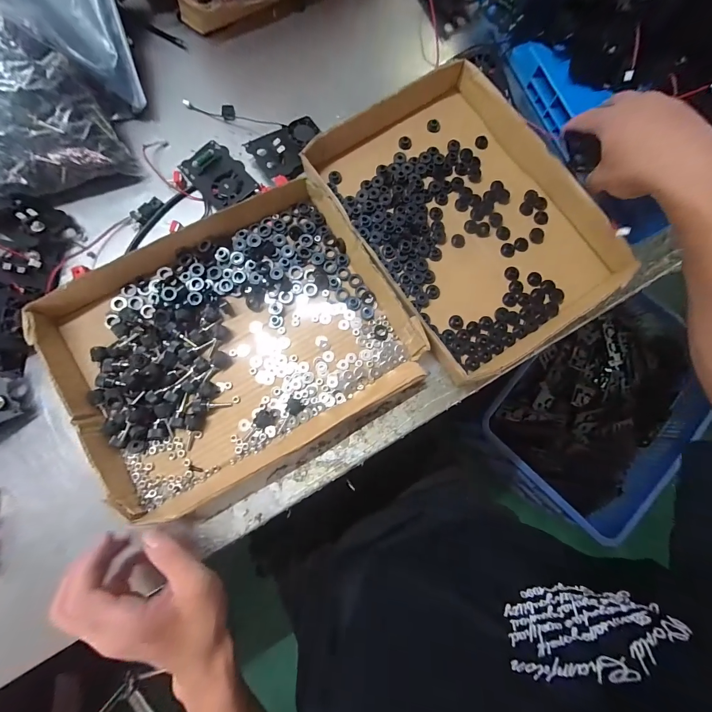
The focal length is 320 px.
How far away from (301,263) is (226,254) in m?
0.081

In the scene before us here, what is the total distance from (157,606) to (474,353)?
13.73 inches

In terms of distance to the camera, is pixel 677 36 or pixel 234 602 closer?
pixel 677 36

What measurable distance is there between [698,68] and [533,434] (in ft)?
2.452

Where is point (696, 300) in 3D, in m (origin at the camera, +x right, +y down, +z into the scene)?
(0.292, -0.048, 0.278)

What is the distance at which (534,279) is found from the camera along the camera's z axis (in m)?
0.361

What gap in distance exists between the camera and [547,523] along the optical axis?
86.5cm

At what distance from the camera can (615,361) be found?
35.58 inches

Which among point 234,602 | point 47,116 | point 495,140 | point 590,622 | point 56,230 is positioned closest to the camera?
point 590,622

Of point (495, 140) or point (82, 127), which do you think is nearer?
point (82, 127)

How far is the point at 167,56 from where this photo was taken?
16.05 inches

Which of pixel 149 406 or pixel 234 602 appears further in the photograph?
pixel 234 602

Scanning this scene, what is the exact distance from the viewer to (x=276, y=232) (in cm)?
36.1

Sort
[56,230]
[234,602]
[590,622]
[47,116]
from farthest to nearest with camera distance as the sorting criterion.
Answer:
[234,602]
[56,230]
[47,116]
[590,622]

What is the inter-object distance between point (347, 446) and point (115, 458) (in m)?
0.223

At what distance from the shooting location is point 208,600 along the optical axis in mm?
271

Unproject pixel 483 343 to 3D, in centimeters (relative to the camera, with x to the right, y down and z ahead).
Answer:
(13.7, -1.4, 34.8)

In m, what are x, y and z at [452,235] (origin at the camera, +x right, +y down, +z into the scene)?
(0.110, -0.138, 0.371)

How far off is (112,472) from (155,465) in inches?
1.30

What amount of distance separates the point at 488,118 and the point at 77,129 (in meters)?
0.442

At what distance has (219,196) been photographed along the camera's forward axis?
14.39 inches

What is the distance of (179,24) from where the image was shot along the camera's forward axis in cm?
40.9

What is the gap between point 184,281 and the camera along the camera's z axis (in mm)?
342
